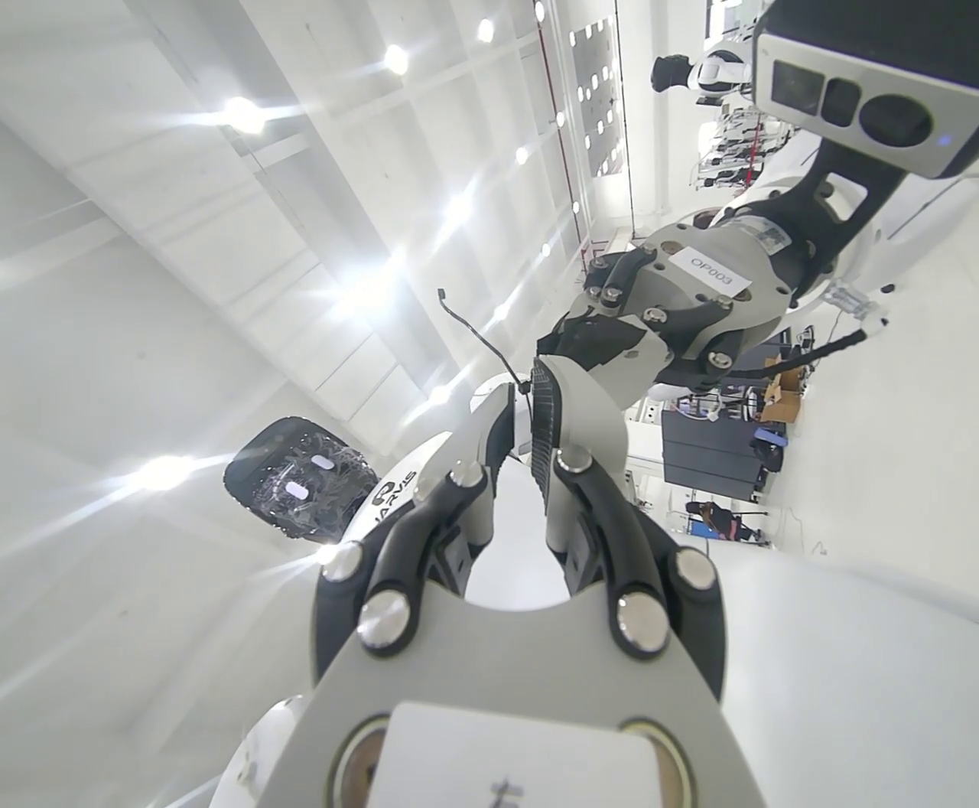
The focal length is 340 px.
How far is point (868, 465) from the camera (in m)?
2.132
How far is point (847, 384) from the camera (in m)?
2.625
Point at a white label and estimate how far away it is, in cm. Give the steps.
Pixel: (440, 756)
Edges: (382, 755), (655, 755)
Span in pixels = 655 − 382 = 273 px
Physical span ≈ 3.7 cm
Depth = focal length × physical span ÷ span in pixels = 340 × 3.7 ÷ 273 = 4.6 cm
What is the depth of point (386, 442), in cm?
559.6
